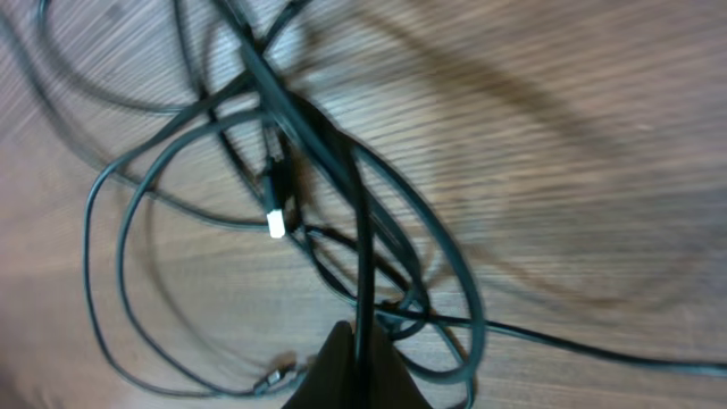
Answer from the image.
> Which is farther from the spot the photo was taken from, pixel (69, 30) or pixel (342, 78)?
The farther one is pixel (69, 30).
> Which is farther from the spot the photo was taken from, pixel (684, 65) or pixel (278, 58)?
The farther one is pixel (278, 58).
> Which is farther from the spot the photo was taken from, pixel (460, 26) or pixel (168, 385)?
The farther one is pixel (168, 385).
